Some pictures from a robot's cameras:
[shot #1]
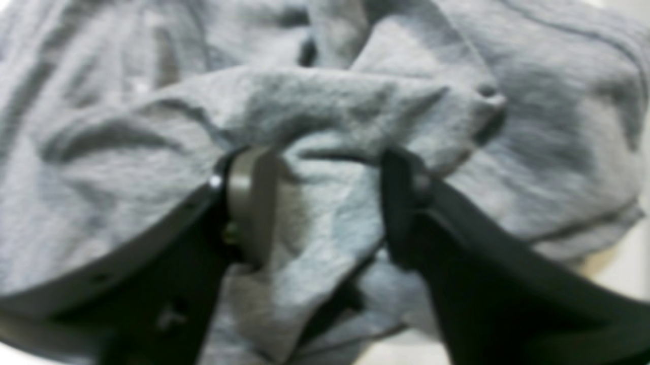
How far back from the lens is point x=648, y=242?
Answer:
I'd say 5.6 in.
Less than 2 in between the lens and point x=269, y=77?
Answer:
no
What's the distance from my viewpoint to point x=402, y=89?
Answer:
Point x=402, y=89 sits about 4.1 in away.
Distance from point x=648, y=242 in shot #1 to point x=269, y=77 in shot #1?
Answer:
Around 8.1 in, point to point.
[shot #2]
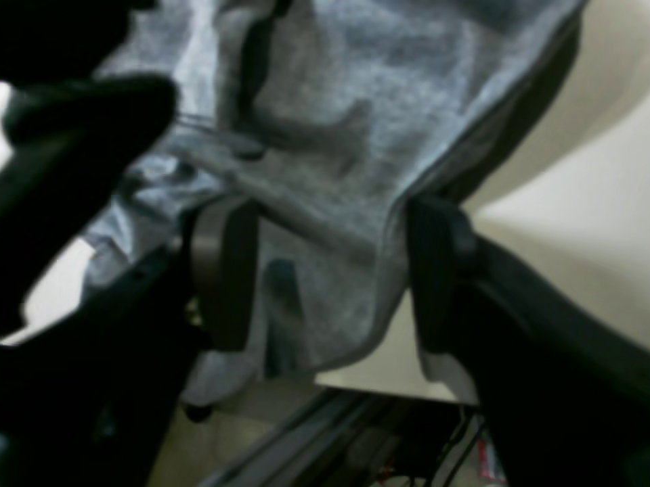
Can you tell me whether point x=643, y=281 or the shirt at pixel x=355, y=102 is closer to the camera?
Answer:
Point x=643, y=281, it seems.
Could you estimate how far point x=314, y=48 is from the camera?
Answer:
Maybe 5.4 in.
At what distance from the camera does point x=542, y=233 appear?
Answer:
It's roughly 4.3 in from the lens.
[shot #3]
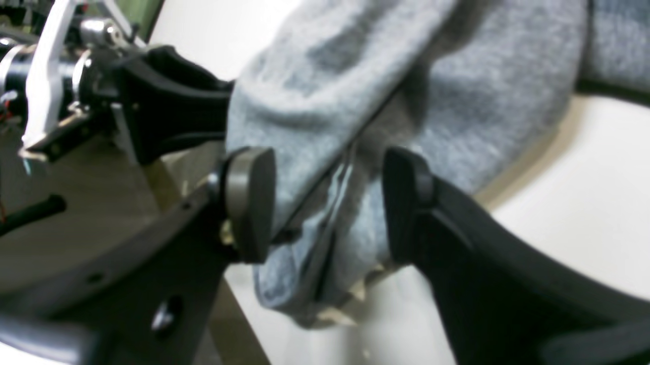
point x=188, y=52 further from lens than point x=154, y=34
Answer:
no
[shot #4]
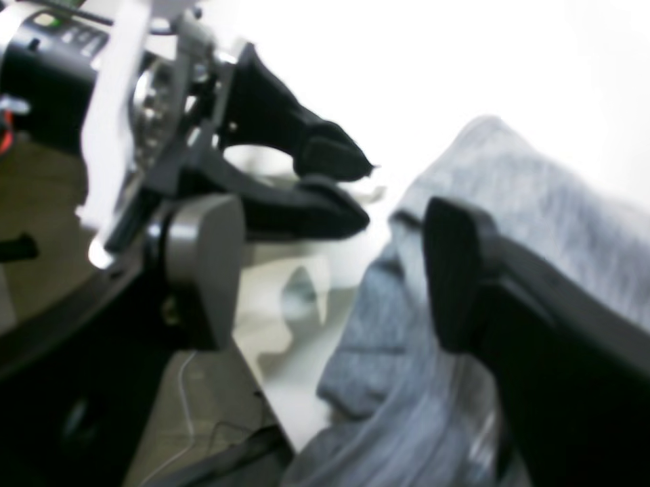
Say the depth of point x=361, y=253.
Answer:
9.5 in.
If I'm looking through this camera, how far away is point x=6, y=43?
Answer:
Roughly 6.4 in from the viewpoint.
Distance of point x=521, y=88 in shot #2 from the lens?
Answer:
About 4.0 in from the camera.
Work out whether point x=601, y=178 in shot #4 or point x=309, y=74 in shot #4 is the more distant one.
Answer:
Probably point x=309, y=74 in shot #4.
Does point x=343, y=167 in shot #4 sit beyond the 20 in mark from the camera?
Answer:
no
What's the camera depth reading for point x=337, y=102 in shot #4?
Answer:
Roughly 10.6 in.
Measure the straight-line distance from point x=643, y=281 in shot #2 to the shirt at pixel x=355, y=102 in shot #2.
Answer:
Approximately 4.0 in.
